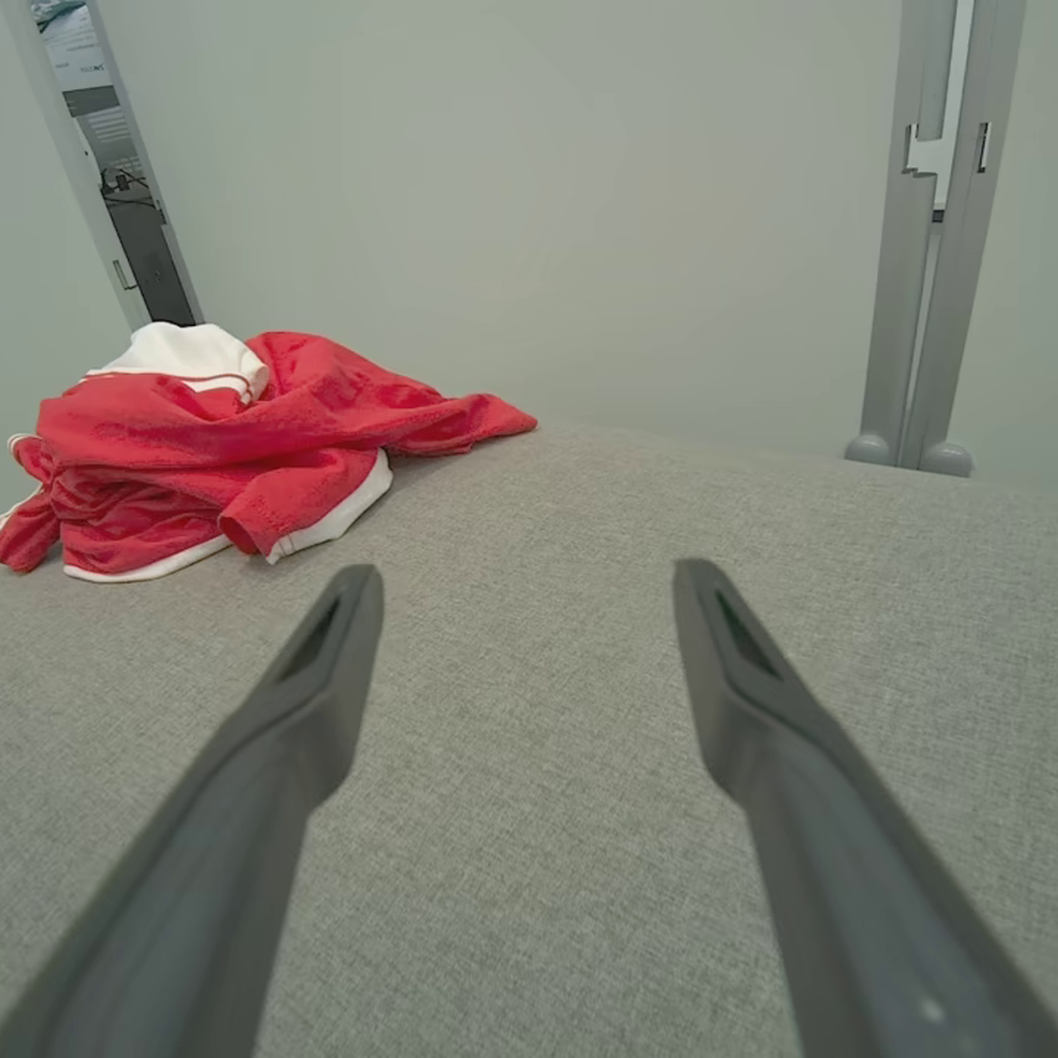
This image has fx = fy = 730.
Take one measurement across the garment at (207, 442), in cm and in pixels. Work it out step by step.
Physical span ≈ 29.2 cm
Opposite edges: (24, 468), (503, 402)
Span in the image = √((503 − 24)² + (468 − 402)²) = 484 px
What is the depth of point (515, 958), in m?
0.19
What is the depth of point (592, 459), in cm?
43.3
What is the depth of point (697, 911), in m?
0.19
